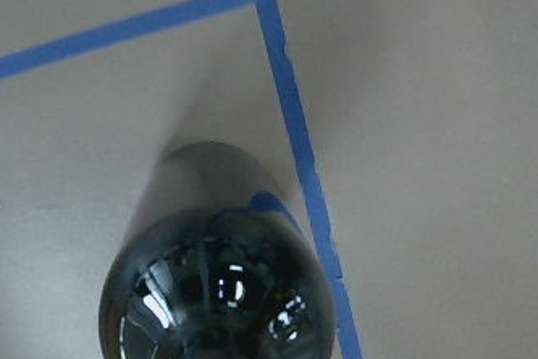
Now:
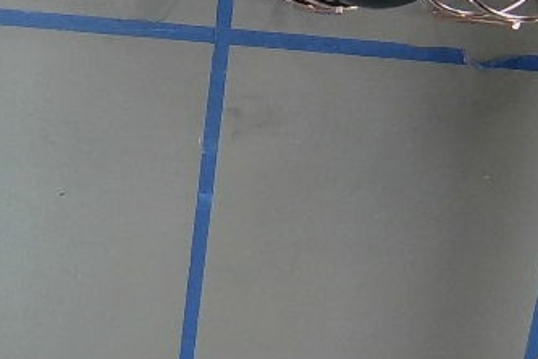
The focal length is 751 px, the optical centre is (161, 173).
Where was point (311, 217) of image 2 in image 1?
out of view
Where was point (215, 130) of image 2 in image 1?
out of view
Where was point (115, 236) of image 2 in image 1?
out of view
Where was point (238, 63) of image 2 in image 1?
out of view
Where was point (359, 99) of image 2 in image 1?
out of view
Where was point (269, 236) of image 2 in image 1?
out of view
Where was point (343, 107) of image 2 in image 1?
out of view
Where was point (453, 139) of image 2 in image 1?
out of view
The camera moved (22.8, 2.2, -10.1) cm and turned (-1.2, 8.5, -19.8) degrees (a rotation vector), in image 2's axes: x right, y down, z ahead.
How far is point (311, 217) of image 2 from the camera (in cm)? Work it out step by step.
Same point in image 1: out of view, so can't triangulate
Estimated depth ≈ 49.2 cm
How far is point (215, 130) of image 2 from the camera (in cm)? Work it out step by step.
Same point in image 1: out of view, so can't triangulate
Estimated depth ≈ 47.8 cm
